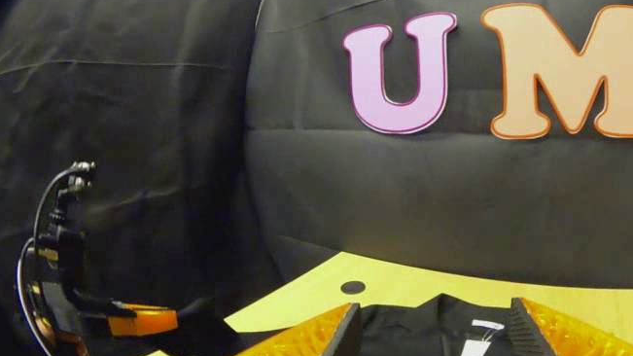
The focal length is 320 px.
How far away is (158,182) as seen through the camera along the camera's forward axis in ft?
3.228

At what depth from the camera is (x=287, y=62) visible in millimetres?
967

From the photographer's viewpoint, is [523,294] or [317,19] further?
[317,19]

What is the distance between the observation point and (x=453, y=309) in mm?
478

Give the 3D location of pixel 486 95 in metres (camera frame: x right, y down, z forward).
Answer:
(0.335, -0.200, 0.570)

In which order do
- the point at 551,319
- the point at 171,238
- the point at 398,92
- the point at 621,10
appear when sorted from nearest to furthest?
the point at 551,319 → the point at 621,10 → the point at 398,92 → the point at 171,238

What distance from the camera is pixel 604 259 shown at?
16.77 inches

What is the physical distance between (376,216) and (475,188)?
0.909 ft

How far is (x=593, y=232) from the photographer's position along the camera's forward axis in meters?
0.442

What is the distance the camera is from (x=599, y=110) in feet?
1.345

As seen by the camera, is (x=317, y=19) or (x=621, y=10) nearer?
(x=621, y=10)

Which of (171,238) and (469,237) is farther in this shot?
(171,238)

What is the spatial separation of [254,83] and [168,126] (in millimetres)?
345

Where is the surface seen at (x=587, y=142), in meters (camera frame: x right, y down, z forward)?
(0.493, -0.088, 0.436)

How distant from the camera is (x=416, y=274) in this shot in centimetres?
65.7

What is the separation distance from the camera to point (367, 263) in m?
0.765

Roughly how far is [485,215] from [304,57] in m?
0.712

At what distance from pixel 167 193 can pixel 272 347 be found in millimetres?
1005

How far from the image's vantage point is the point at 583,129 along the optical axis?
0.439 m

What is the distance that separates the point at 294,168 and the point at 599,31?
2.943ft

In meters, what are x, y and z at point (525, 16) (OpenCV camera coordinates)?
(0.386, -0.396, 0.477)

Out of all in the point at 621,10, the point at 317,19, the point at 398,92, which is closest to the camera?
the point at 621,10

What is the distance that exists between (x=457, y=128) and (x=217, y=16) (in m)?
0.913
